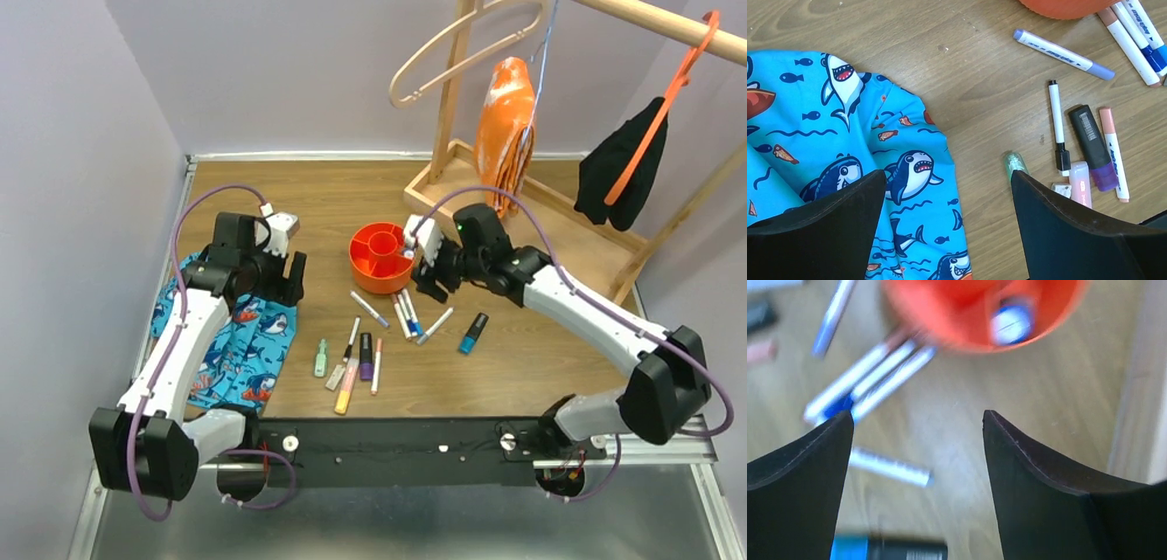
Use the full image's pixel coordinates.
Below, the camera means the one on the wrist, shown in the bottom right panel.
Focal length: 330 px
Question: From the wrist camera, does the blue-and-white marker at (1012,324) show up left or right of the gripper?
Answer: Right for the blue-and-white marker at (1012,324).

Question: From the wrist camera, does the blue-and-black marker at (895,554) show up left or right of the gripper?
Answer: Left for the blue-and-black marker at (895,554).

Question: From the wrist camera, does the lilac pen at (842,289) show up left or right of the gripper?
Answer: Left for the lilac pen at (842,289).

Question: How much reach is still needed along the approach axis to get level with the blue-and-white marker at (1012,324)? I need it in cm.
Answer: Approximately 9.7 cm.

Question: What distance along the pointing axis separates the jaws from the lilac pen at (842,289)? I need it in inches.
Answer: That'd be 6.2 in.

